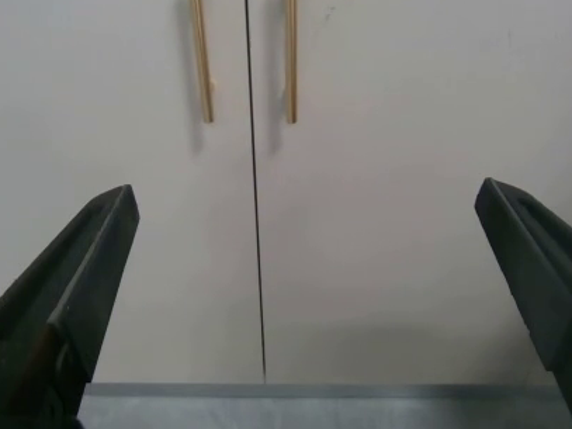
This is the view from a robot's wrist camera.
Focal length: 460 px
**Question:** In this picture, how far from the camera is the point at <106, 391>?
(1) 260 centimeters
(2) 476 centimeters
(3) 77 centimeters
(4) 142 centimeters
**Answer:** (3)

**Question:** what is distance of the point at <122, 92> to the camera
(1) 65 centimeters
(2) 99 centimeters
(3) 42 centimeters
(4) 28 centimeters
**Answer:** (3)

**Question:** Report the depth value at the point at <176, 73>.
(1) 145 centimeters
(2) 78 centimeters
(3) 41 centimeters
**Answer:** (3)

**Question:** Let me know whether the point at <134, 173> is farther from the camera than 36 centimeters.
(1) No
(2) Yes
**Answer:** (2)

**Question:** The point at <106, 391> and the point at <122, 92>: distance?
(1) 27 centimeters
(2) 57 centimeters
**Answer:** (2)

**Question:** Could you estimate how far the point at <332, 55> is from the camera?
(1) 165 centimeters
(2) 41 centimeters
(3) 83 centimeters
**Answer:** (2)

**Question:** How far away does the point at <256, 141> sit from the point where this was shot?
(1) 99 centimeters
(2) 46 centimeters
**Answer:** (2)

